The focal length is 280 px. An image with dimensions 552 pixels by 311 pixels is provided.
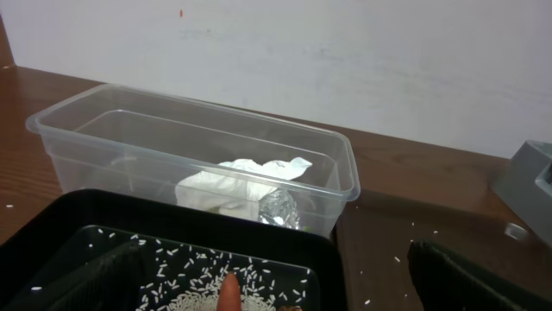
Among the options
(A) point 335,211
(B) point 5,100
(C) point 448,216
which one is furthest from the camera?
(B) point 5,100

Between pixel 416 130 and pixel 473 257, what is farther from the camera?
pixel 416 130

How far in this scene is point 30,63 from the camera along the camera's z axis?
58.4 cm

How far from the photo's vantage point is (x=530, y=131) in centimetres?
62.3

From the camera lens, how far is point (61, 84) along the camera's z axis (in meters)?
0.554

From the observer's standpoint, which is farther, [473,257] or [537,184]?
[537,184]

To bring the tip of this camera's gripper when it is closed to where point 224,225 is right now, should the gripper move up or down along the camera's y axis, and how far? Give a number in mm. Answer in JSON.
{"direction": "down", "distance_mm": 35}

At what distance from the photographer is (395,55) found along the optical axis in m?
0.553

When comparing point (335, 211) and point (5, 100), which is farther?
point (5, 100)

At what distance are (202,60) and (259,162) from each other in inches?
12.00

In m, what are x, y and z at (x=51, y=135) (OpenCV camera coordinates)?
(-0.202, -0.018, 0.246)

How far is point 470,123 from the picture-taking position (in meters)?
0.618

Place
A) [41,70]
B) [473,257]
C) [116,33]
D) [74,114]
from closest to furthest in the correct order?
[74,114], [473,257], [116,33], [41,70]

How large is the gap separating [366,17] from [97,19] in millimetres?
517

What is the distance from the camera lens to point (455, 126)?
623mm

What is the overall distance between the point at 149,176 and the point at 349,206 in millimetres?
259

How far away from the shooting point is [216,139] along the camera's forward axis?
37.5 cm

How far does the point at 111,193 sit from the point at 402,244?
0.334 meters

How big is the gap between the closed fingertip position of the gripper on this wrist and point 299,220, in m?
0.184

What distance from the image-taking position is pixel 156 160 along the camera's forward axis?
24.5 cm

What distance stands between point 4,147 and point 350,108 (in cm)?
57.9

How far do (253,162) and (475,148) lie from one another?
0.567m

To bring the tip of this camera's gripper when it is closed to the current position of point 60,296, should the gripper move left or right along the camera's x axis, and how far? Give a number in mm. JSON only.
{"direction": "left", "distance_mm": 46}

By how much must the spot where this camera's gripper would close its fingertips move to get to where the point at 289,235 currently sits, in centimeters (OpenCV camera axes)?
(1.2, 4.5, 18.2)

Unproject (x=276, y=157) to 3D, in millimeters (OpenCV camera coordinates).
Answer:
(-3, 2, 375)

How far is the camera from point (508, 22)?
517 mm

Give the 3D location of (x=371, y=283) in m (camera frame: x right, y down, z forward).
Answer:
(0.096, 0.132, 0.289)
